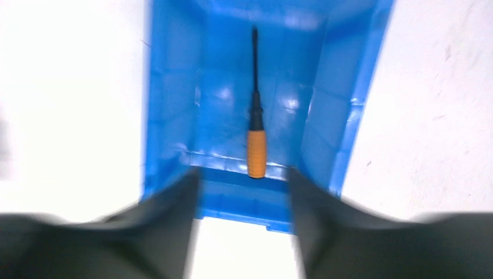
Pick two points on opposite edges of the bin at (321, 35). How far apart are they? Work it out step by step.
Real span ~ 14.6 cm
Edge pixels: (148, 107), (360, 117)
Apparent span = sqrt((360 - 148)**2 + (117 - 107)**2) = 212 px
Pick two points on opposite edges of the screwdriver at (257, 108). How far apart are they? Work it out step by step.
Real span ~ 15.7 cm
Edge pixels: (257, 29), (257, 178)
Apparent span = 178 - 29 = 149 px
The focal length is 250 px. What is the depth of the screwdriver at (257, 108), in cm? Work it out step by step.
Distance from the camera = focal length * real span / apparent span = 250 * 15.7 / 149 = 26.3 cm
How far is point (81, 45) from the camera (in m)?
0.282
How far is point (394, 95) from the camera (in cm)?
26.6
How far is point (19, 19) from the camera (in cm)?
27.8
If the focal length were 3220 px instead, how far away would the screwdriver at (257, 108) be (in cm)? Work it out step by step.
Distance from the camera = focal length * real span / apparent span = 3220 * 15.7 / 149 = 339.3 cm
